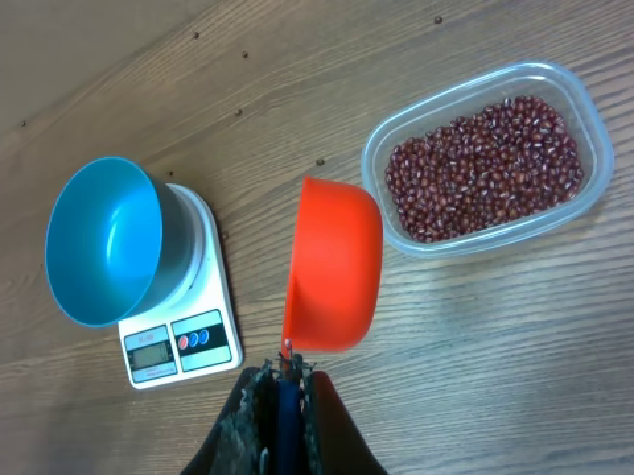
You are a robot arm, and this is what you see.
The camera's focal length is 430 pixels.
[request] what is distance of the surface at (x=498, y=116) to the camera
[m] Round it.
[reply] 0.33 m
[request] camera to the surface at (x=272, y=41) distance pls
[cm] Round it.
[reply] 48 cm
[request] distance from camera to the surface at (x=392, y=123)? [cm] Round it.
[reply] 33 cm
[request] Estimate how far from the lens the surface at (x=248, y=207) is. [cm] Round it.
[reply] 46 cm
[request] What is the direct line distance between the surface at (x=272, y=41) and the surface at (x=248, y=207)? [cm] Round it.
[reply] 19 cm
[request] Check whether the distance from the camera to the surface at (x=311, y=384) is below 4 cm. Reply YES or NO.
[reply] NO
